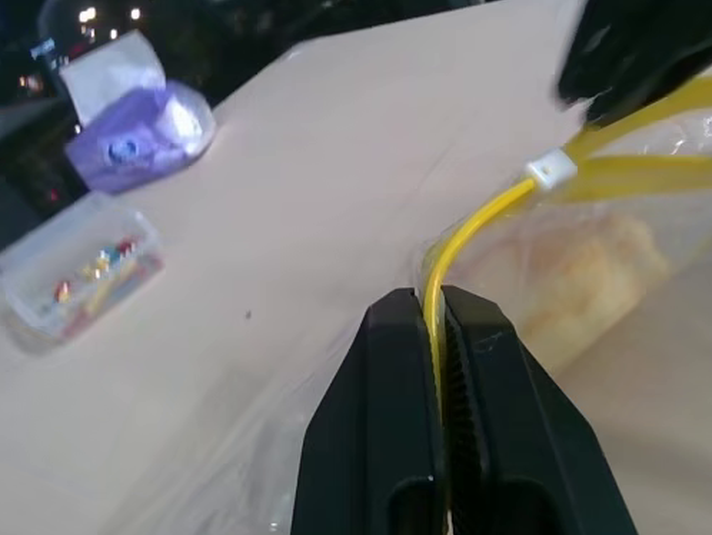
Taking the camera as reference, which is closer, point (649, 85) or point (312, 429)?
point (312, 429)

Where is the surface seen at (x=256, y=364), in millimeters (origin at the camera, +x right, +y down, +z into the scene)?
(-48, 48, 284)

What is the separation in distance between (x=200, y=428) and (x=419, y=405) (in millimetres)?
220

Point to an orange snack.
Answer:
(586, 273)

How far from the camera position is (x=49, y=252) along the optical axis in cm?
48.7

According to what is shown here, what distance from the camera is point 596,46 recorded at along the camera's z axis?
9.6 cm

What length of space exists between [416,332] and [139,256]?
37.0 cm

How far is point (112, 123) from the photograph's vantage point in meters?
0.549

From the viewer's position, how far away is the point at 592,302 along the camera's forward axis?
0.698 ft

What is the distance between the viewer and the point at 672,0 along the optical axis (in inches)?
3.55

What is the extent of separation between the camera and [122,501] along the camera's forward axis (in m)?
0.248

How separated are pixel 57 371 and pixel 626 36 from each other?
14.30 inches

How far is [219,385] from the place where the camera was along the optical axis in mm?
282

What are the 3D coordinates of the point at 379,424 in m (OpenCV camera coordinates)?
(0.003, 0.018, 0.064)

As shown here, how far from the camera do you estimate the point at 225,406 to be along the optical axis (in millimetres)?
268

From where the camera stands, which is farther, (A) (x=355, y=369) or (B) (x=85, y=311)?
(B) (x=85, y=311)

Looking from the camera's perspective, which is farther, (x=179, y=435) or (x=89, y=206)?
(x=89, y=206)
